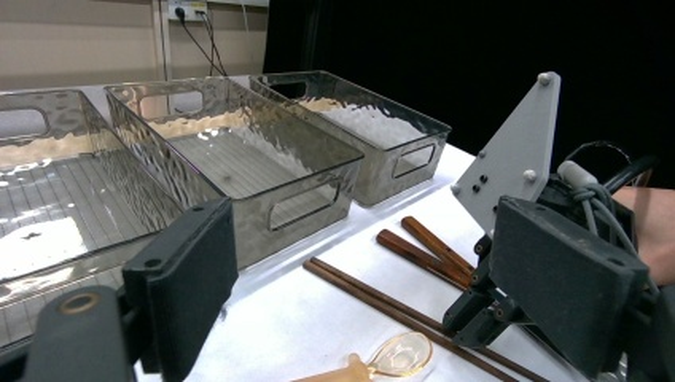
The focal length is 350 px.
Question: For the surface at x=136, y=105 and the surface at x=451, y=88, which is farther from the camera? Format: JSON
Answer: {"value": "surface at x=451, y=88"}

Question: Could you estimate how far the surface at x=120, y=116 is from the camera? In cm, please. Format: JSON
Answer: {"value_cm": 36.4}

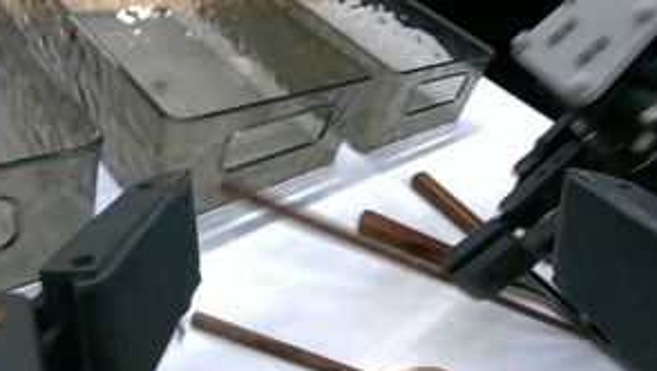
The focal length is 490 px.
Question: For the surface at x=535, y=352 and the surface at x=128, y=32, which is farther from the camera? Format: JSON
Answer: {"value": "surface at x=128, y=32"}

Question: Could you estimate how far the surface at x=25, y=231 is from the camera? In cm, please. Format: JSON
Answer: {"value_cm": 20.2}

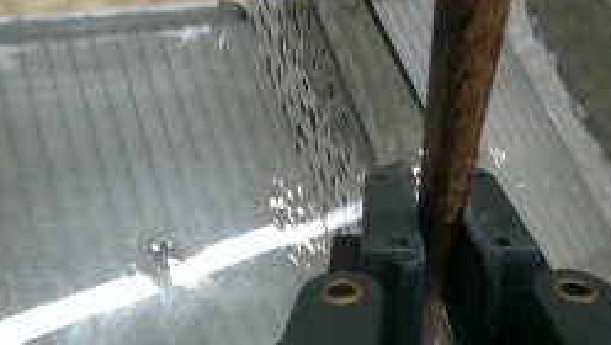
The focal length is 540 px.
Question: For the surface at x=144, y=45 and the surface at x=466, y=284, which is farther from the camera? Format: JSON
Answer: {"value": "surface at x=144, y=45"}

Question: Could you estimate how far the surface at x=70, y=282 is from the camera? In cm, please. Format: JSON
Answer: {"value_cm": 22.9}

